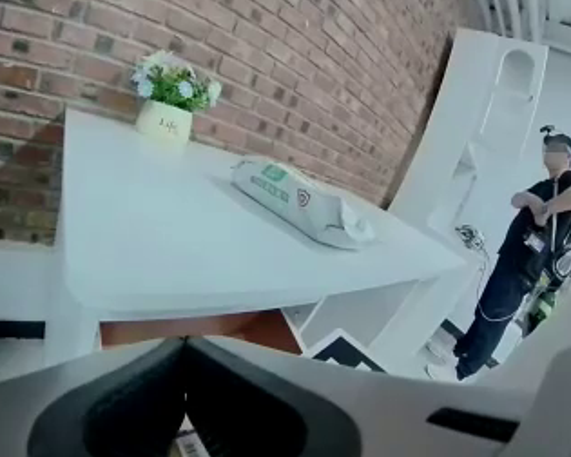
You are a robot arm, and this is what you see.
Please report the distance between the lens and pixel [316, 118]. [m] I'd say 1.027 m.
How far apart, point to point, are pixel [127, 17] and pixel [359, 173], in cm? Straight line: 123.7 cm.
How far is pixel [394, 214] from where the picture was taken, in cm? 174.3 cm.
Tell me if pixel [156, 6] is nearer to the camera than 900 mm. yep
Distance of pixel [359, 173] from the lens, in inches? Maybe 56.8 in.
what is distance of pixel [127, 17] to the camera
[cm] 43.7 cm from the camera.
